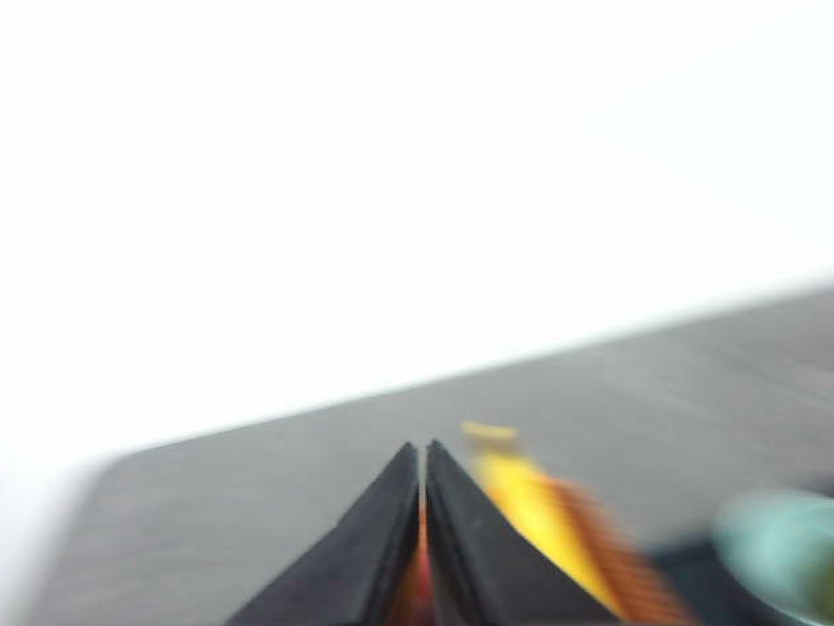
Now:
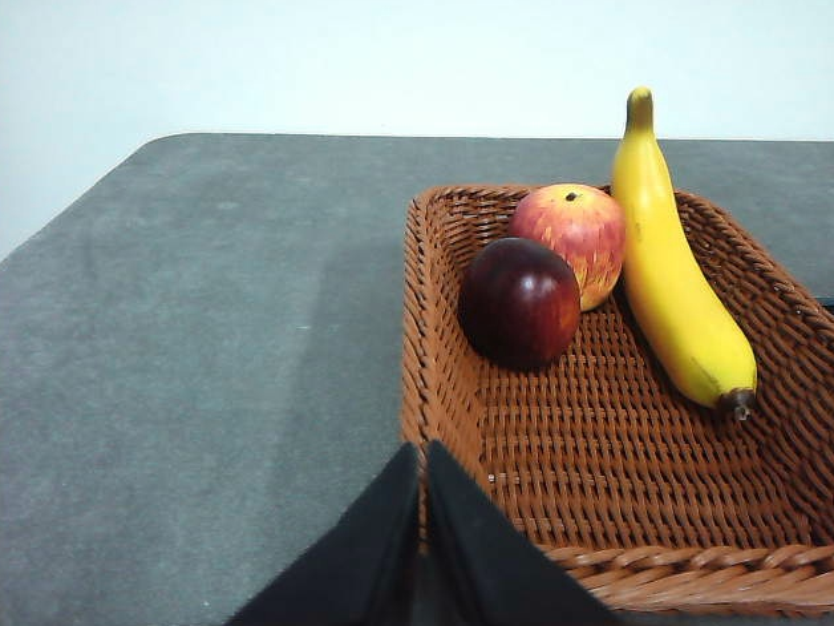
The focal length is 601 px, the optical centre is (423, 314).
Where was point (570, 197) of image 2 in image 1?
hidden
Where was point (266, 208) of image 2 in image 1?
[188, 544]
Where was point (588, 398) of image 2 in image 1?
out of view
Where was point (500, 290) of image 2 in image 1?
out of view
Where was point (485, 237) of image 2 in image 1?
hidden
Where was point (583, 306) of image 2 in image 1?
hidden
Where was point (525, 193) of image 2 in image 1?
hidden
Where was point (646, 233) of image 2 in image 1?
hidden
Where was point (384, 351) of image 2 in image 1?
out of view
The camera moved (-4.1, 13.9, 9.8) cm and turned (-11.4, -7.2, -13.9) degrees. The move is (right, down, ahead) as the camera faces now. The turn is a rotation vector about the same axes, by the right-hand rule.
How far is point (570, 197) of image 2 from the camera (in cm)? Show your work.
Same point in image 1: hidden, so can't triangulate
Depth by eye ≈ 35.0 cm
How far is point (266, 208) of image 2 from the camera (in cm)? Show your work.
Same point in image 1: (188, 544)
Lens distortion: small
Corrected for the turn = (188, 544) rotated by (11.4, 7.2, 13.9) degrees = (249, 361)
Parallax in y = 361 - 208 = 153 px
Pixels from centre = 361 - 314 = 47 px
Depth = (focal length × move down - pixels from centre × move ahead) / parallax = (601 × 13.9 - 47 × 9.8) / 153 = (8353.9 - 460.6) / 153 = 7893.3 / 153 = 51.6 cm
